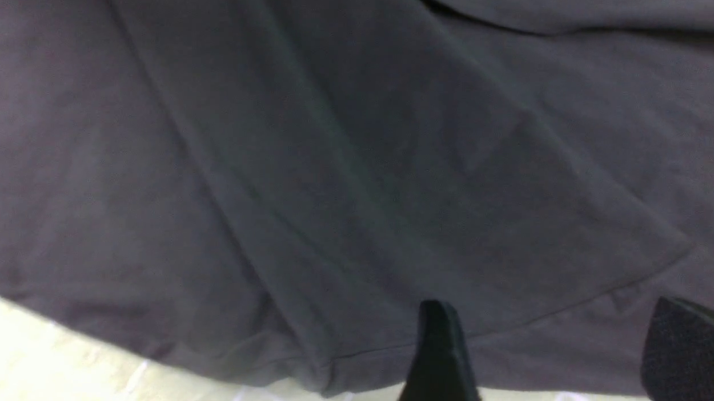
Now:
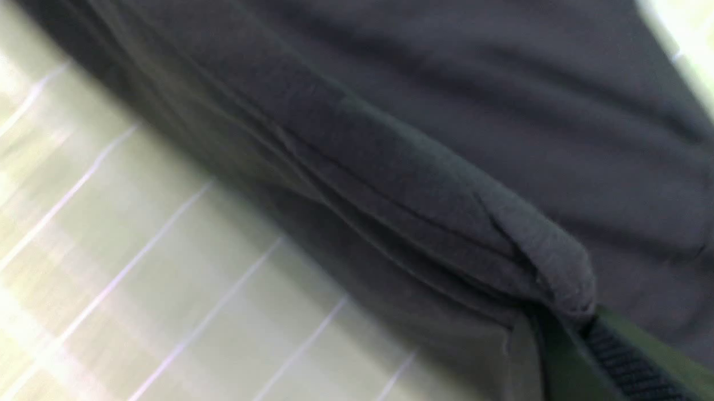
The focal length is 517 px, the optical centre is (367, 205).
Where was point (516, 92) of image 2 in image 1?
out of view
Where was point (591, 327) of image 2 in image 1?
on the gripper
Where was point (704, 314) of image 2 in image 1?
out of view
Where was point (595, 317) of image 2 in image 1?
on the gripper
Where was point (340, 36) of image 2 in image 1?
out of view
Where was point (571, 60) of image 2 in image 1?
out of view
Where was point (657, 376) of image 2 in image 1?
on the gripper
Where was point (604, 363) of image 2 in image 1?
on the gripper
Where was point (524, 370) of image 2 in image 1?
on the gripper
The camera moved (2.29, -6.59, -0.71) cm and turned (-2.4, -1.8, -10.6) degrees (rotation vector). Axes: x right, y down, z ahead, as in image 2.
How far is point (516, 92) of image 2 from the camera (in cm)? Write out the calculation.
In image 1: out of view, so can't triangulate
Depth by eye ~ 28.2 cm
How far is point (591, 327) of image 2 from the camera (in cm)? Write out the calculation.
In image 1: it moves with the camera, so can't triangulate
Depth by eye ~ 9.7 cm
